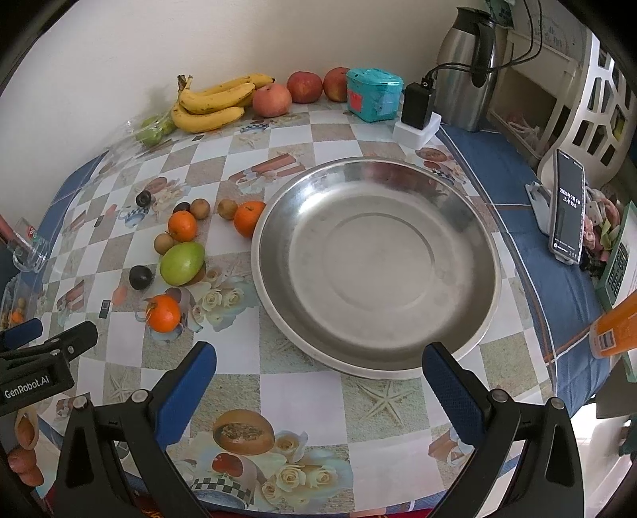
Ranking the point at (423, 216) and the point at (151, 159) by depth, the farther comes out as the point at (151, 159).
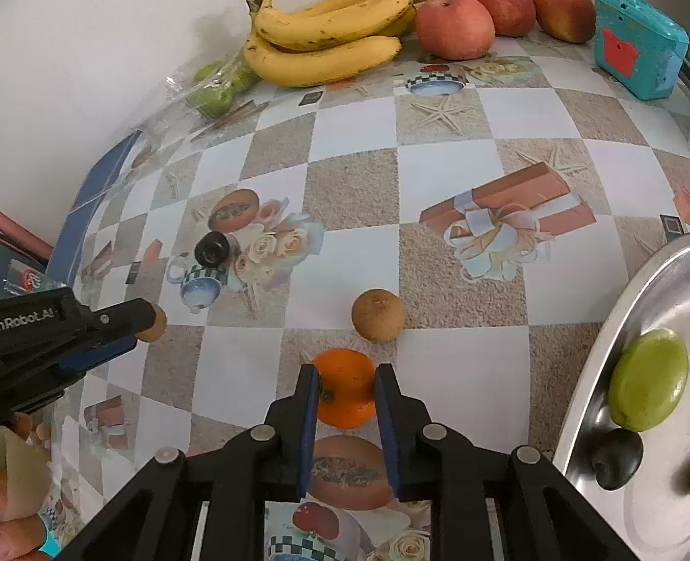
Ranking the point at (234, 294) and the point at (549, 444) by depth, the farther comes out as the point at (234, 294).
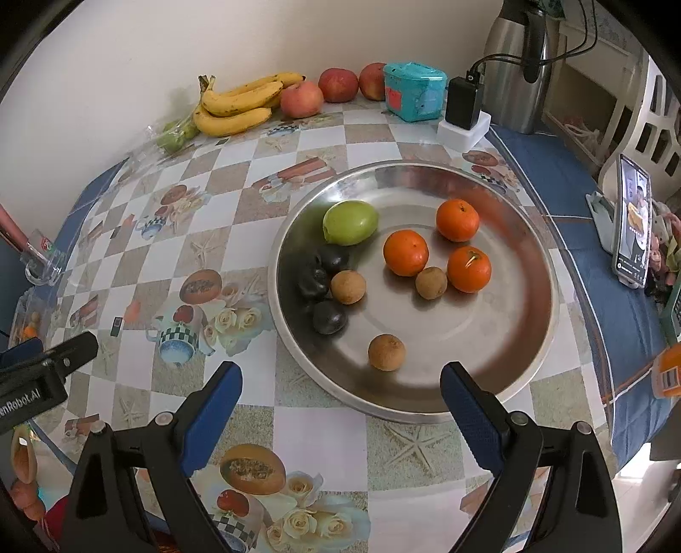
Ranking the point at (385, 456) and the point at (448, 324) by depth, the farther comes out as the point at (448, 324).
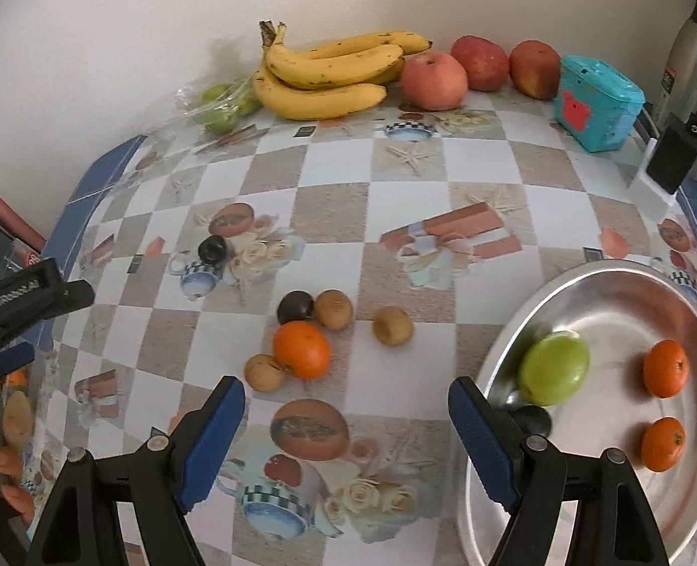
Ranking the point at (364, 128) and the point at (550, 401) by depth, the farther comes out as the point at (364, 128).
